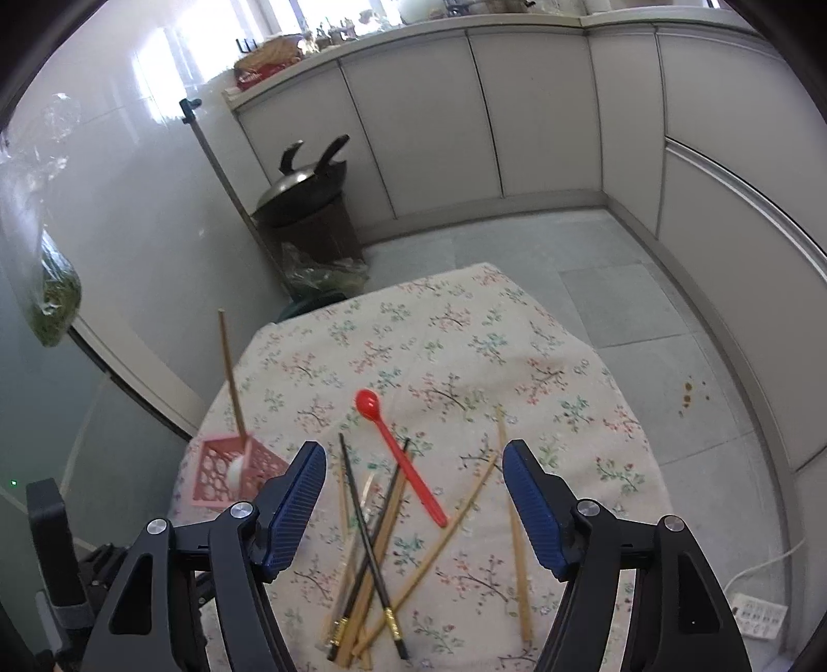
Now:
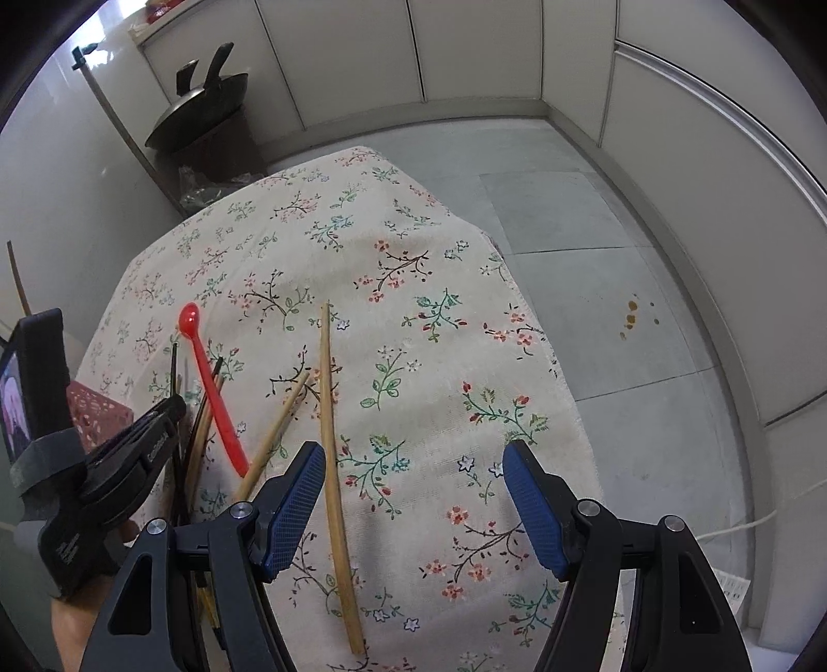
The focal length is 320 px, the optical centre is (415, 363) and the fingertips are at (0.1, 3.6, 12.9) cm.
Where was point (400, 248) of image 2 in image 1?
[545, 365]
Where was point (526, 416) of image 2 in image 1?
[632, 475]
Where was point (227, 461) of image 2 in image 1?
[426, 515]
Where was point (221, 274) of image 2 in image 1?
[394, 369]
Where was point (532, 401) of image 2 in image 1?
[634, 466]
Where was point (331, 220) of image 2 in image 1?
[488, 337]
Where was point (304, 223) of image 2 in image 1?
[464, 336]
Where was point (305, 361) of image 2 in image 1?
[488, 445]
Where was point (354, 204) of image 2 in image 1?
[503, 325]
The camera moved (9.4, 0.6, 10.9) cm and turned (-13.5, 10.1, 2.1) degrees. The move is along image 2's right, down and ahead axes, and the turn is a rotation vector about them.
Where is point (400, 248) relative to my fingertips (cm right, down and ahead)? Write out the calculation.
In image 1: (545, 365)
Lens distortion: too large to triangulate
Depth ≈ 23.8 cm
Right of the camera ≈ -1.2 cm
Down from the camera ≈ -9.0 cm
From the fingertips = (right, down, depth) - fingertips = (-1.2, -9.0, 23.8) - (0.1, 3.6, 12.9) = (-1.3, -12.6, 10.9) cm
Between the fingers? no
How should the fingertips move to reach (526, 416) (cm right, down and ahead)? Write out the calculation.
In image 1: (632, 475)
Lens distortion: too large to triangulate
Depth ≈ 17.1 cm
Right of the camera ≈ 6.3 cm
Down from the camera ≈ 3.0 cm
From the fingertips = (right, down, depth) - fingertips = (6.3, 3.0, 17.1) - (0.1, 3.6, 12.9) = (6.2, -0.6, 4.2) cm
Between the fingers? no
